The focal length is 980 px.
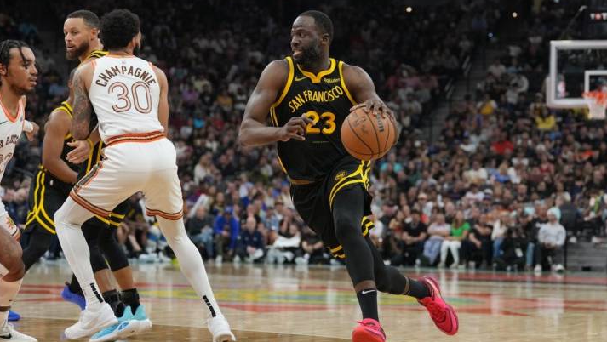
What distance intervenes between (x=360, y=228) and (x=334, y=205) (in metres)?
0.22

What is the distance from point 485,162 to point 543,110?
2085mm

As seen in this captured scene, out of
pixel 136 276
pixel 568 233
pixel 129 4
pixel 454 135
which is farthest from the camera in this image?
pixel 129 4

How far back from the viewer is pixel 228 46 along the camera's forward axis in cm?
2691

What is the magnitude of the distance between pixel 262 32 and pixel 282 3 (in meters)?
2.54

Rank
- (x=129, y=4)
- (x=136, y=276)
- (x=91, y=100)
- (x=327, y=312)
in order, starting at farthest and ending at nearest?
1. (x=129, y=4)
2. (x=136, y=276)
3. (x=327, y=312)
4. (x=91, y=100)

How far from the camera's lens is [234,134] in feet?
75.4

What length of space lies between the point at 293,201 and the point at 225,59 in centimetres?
2044

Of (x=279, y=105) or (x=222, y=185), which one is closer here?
(x=279, y=105)

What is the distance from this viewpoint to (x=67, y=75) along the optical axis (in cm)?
2582

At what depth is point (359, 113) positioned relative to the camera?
5.77 metres

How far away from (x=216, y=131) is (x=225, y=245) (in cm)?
420

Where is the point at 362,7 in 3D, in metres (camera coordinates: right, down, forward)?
(1.76, -4.92, 29.54)

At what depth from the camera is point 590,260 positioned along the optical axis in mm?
18099

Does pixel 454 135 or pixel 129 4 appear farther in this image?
pixel 129 4

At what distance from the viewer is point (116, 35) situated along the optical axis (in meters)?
6.18

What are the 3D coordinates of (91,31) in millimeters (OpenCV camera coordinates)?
(-1527, -1003, 7090)

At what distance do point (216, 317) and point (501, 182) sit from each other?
14.4 meters

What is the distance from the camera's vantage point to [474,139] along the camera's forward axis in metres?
22.1

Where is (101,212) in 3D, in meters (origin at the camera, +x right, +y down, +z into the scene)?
(-1.25, 0.25, 6.08)

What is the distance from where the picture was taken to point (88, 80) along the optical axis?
6053 mm

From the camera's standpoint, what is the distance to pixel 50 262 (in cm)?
1748
